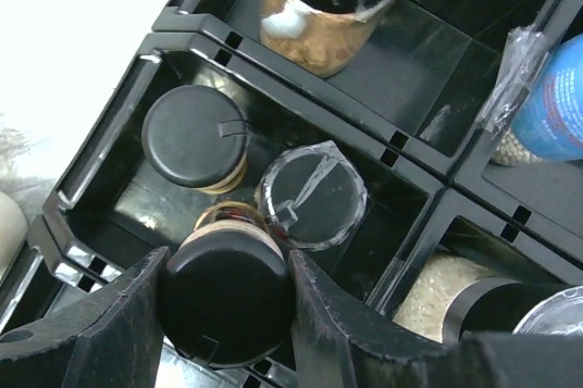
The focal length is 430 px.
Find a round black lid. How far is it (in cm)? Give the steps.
Pixel: (195, 130)
Edges: (158, 99), (231, 172)
Span in the image = sqrt((231 - 158)**2 + (172 - 99)**2) = 103 px
Real span ~ 4.0 cm
Depth = focal length * real span / span in the image = 430 * 4.0 / 103 = 16.7 cm
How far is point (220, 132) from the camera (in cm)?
16.7
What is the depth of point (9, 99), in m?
0.28
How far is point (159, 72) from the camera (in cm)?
23.2
